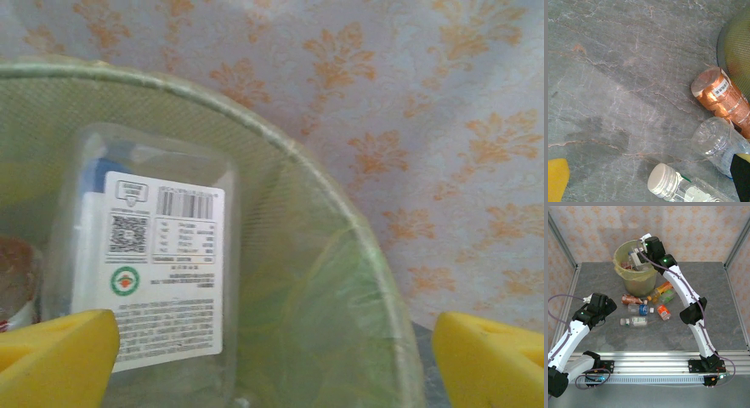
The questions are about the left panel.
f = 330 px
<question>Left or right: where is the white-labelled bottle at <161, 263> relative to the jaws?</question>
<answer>Left.</answer>
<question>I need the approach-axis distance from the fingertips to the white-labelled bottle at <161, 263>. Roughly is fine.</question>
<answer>0.06 meters.</answer>
